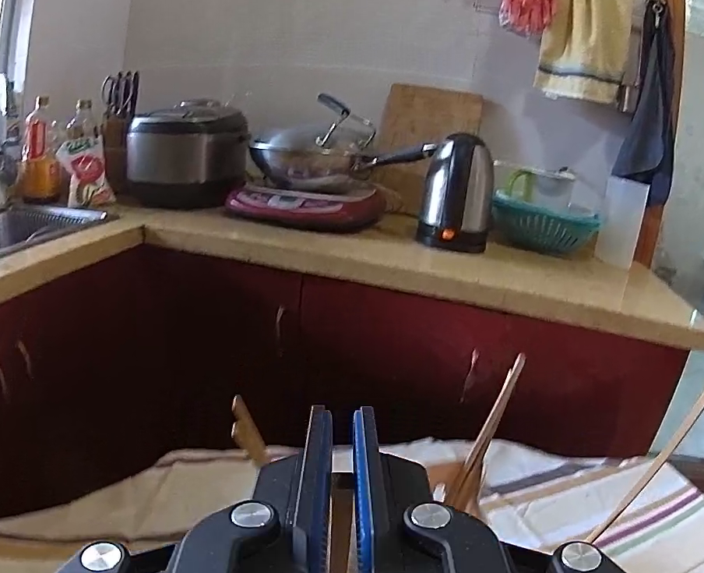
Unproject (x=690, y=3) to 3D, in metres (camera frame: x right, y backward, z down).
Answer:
(1.074, -1.037, -0.907)

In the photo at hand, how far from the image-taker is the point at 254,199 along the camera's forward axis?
985 millimetres

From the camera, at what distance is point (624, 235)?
3.354 feet

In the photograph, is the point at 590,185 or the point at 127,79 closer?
the point at 127,79

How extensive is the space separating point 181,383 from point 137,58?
116.5 centimetres

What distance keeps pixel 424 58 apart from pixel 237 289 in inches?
32.67

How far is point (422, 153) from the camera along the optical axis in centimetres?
88.7

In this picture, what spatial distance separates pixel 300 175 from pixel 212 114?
278 mm

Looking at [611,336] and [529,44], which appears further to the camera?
[529,44]

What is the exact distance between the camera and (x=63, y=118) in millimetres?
1040

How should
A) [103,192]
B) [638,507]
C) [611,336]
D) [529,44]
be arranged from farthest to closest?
[529,44] > [103,192] > [611,336] > [638,507]

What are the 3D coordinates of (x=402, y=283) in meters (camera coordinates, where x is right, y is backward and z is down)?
(0.084, -0.805, -0.006)

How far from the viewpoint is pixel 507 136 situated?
1.23 metres

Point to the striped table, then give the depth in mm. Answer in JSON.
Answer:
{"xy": [655, 541], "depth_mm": 463}

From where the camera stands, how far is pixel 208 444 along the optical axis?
104.0cm

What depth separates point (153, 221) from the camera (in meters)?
0.95

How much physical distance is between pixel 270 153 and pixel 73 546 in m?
0.84

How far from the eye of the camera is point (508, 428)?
2.782 feet
